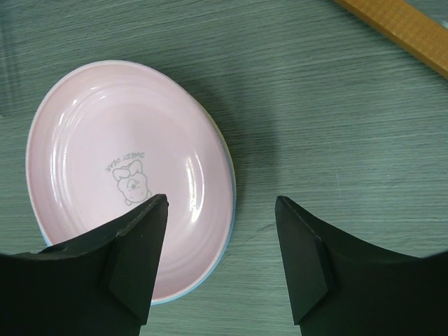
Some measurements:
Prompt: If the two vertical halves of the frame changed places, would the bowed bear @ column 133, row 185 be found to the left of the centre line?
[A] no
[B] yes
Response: [A] no

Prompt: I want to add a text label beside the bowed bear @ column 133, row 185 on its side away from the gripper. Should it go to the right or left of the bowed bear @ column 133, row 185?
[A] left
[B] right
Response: [A] left

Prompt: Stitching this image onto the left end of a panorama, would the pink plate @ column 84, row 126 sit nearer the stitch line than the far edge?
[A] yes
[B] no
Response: [B] no

